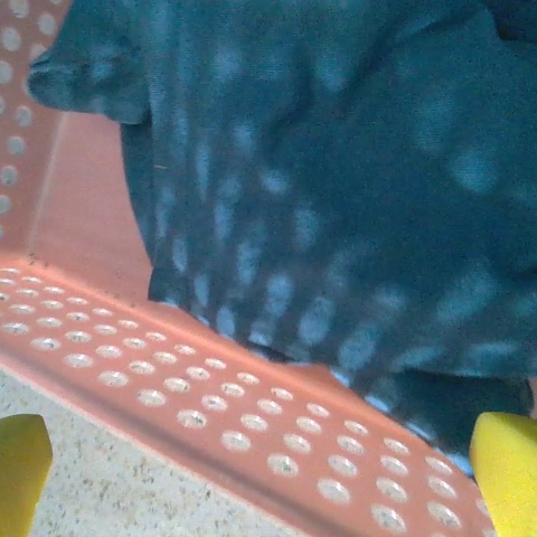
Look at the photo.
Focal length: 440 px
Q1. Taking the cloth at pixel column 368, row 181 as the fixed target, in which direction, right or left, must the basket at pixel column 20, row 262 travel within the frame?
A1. Right.

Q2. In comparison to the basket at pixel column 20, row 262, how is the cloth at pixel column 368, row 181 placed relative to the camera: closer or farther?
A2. Closer.

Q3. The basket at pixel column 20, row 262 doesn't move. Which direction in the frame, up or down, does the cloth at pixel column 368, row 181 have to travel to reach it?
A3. Down.

